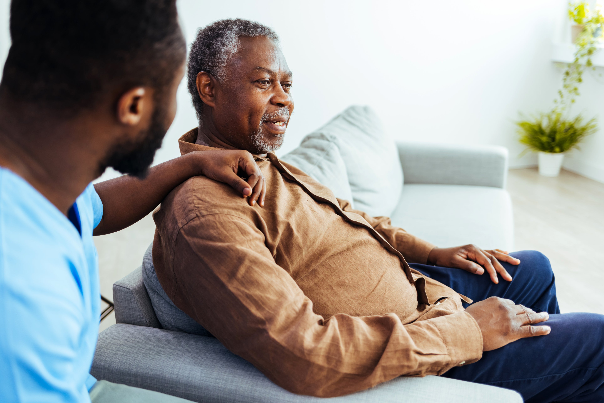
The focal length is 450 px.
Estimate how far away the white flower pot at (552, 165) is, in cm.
399.4
